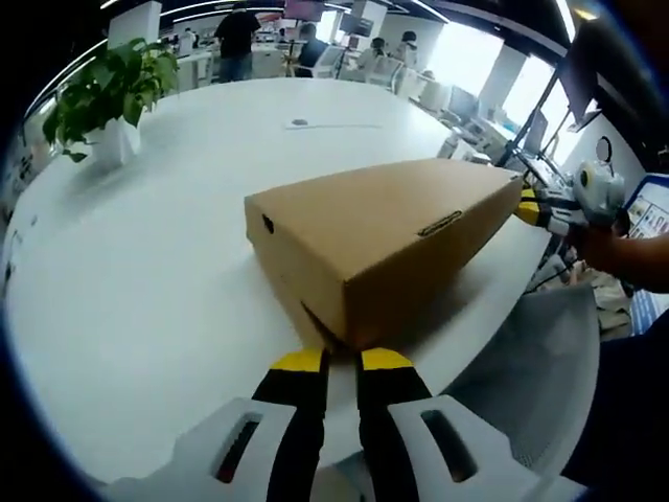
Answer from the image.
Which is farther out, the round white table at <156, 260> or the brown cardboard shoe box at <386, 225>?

The round white table.

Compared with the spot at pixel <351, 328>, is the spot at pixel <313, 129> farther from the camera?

Yep.

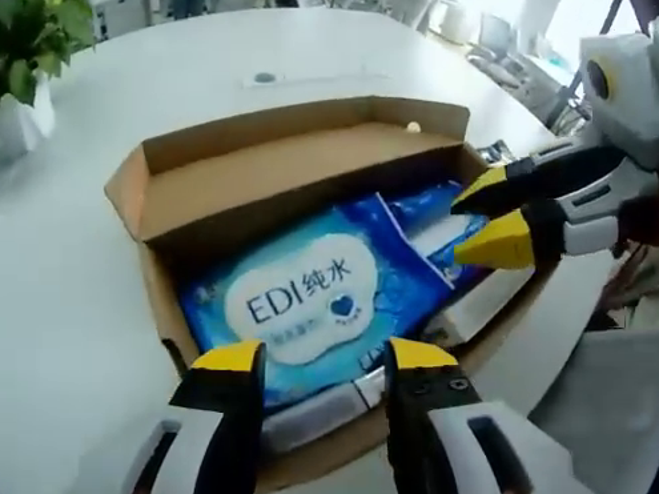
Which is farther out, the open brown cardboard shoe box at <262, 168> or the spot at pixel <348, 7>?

The spot at pixel <348, 7>.

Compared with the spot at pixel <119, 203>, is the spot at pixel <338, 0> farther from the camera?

Yep.

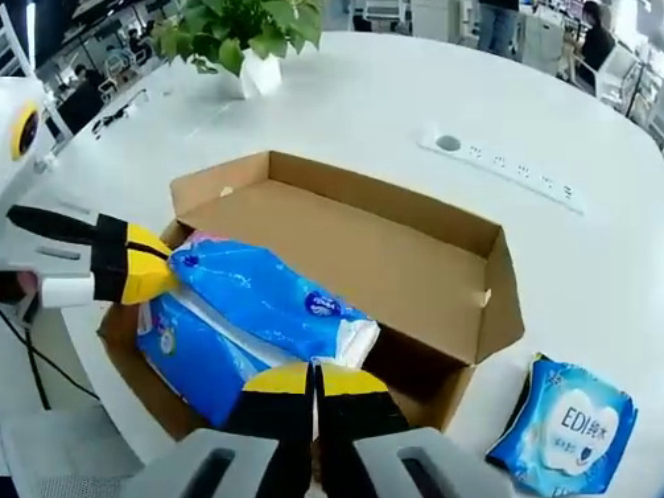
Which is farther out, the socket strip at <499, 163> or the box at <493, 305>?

The socket strip.

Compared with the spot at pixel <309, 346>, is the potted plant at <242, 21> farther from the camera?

Yep.

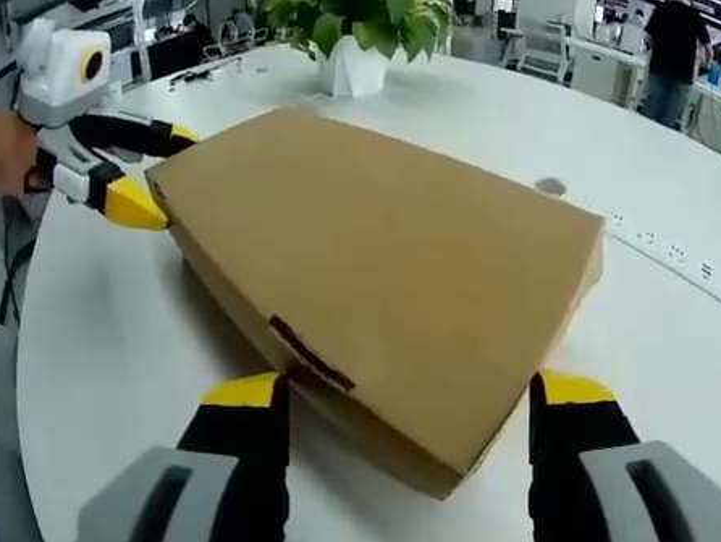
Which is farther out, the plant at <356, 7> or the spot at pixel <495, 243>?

The plant at <356, 7>.

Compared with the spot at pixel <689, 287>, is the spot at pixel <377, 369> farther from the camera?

Nope.

